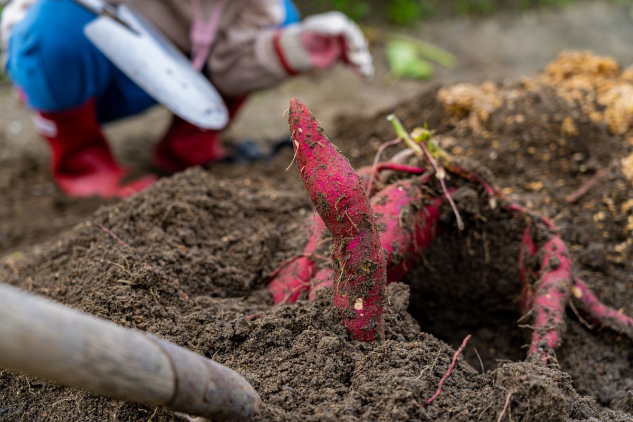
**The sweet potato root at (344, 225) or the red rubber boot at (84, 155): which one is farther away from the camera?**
The red rubber boot.

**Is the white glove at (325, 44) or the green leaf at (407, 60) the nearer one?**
The white glove.

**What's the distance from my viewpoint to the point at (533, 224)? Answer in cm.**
90 cm.

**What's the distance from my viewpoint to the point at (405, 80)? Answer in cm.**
174 cm.

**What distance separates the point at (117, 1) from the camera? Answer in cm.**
119 cm.

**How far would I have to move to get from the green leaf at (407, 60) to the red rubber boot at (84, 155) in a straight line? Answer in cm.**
73 cm.

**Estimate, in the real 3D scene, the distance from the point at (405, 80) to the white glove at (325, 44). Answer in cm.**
48 cm.

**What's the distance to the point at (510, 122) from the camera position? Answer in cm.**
113 cm.

